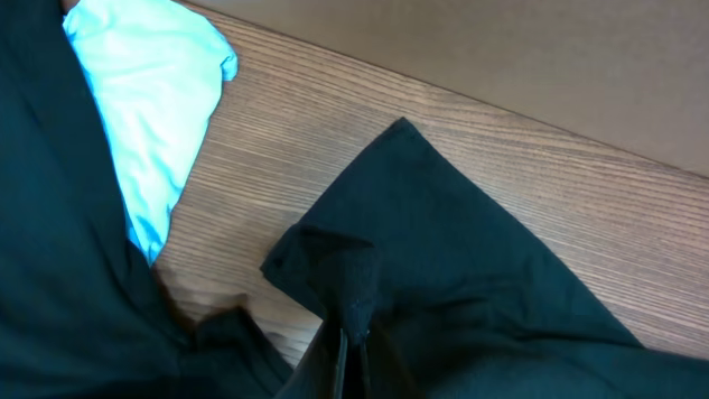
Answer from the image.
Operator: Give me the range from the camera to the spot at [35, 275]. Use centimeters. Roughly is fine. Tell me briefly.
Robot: The spot at [35, 275] sits 29cm from the camera.
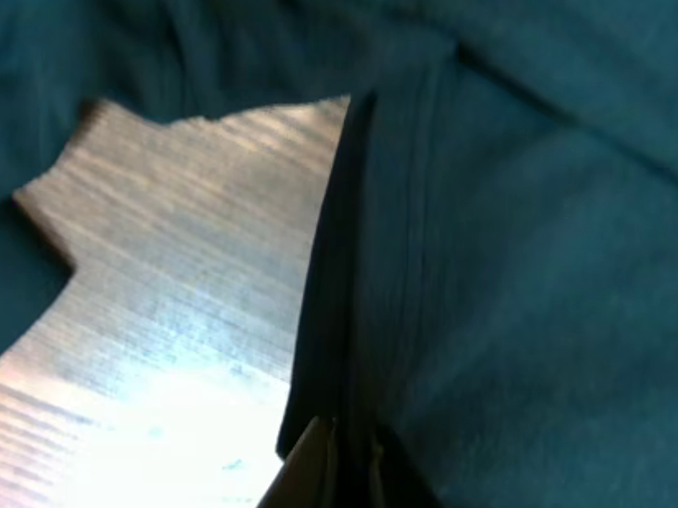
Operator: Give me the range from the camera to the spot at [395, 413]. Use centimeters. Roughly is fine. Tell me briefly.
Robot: The spot at [395, 413] sits 22cm from the camera.
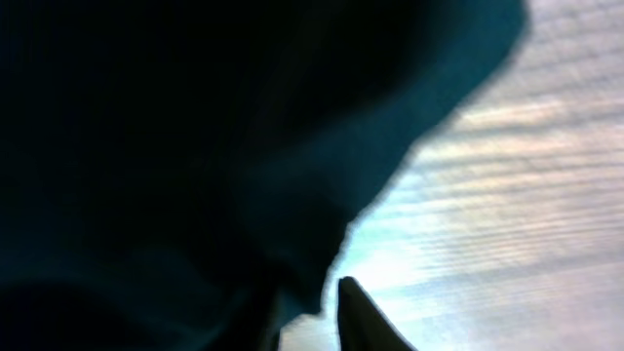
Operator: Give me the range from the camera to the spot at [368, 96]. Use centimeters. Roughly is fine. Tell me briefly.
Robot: The spot at [368, 96] sits 7cm from the camera.
